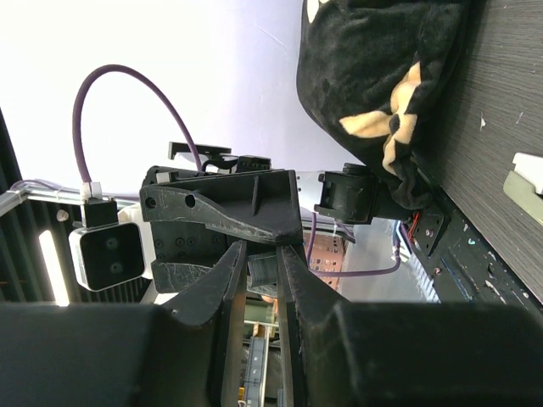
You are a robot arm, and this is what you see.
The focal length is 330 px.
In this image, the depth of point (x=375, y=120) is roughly 0.455 metres.
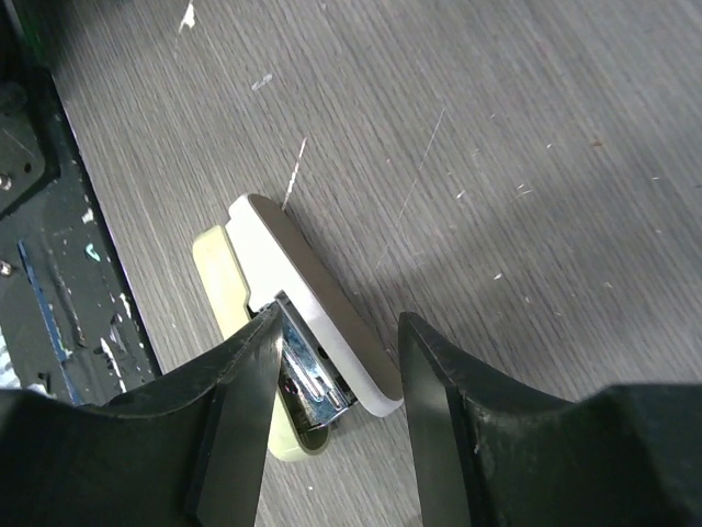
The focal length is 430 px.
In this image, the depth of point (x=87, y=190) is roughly 0.246 metres.
